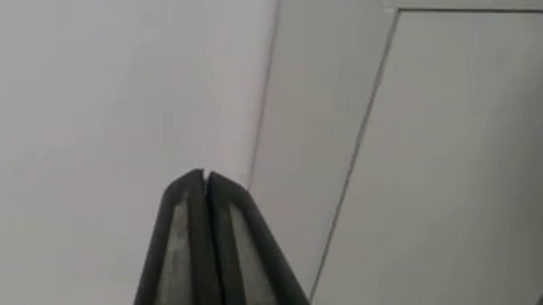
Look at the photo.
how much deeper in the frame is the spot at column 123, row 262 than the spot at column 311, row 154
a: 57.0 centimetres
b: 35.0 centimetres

b

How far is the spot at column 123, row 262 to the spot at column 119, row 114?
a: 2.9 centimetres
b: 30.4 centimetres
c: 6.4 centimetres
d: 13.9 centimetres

b

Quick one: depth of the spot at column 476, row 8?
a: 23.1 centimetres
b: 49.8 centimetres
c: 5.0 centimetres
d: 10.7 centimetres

b

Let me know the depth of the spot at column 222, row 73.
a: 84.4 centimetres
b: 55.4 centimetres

a

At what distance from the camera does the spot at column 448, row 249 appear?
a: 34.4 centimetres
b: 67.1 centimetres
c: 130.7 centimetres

b

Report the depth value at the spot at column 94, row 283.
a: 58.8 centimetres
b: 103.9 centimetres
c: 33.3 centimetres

b

